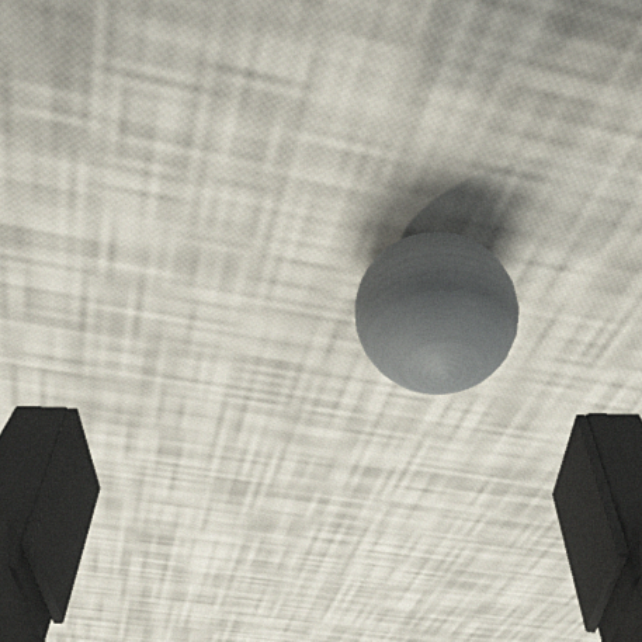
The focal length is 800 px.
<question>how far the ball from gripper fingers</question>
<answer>4.8 centimetres</answer>
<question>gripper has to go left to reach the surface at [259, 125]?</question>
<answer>Yes</answer>
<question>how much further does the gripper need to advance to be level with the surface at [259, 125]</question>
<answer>7.3 centimetres</answer>
